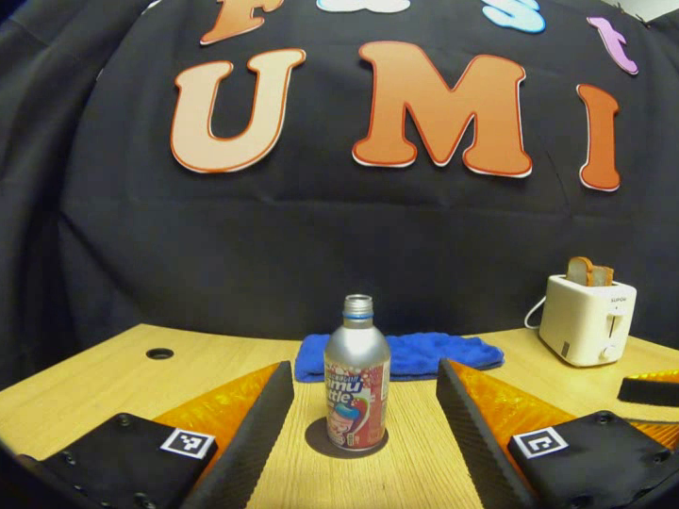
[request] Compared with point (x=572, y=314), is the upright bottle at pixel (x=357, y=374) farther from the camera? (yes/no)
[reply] no
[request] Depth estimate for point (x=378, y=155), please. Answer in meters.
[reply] The camera sees point (x=378, y=155) at a depth of 0.505 meters.
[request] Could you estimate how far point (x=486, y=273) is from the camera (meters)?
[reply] The camera is separated from point (x=486, y=273) by 0.564 meters.
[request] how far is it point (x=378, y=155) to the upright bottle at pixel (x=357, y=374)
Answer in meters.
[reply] Taking depth into account, point (x=378, y=155) and the upright bottle at pixel (x=357, y=374) are 0.421 meters apart.
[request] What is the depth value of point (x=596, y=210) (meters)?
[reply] From where the picture was taken, point (x=596, y=210) is about 0.489 meters away.
